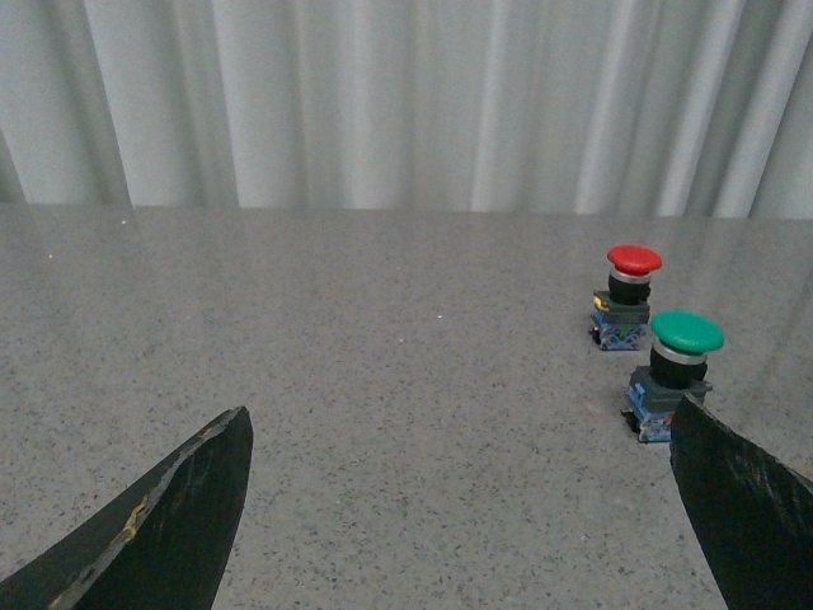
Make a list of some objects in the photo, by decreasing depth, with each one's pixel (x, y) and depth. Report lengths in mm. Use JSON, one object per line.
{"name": "bottle with red cap", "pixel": [620, 317], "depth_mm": 385}
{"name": "bottle with green cap", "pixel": [677, 367], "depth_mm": 285}

